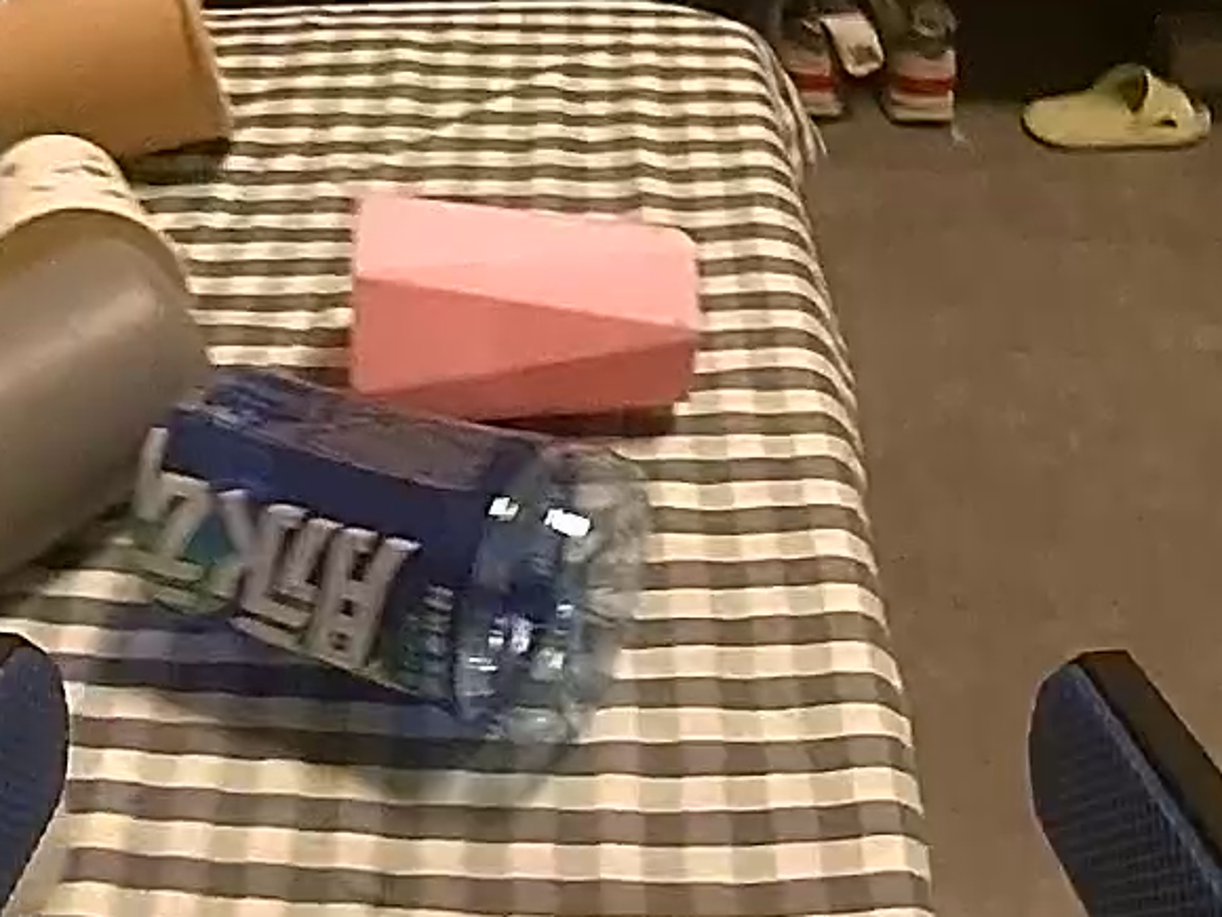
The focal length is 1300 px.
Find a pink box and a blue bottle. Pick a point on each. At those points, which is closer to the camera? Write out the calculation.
Pink box: pixel (477, 308), depth: about 34.9 cm
Blue bottle: pixel (454, 566), depth: about 26.4 cm
Compare the depths: 26.4 < 34.9
Answer: blue bottle
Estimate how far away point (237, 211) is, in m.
0.47
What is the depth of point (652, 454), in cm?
37.3
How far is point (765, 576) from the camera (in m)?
0.34
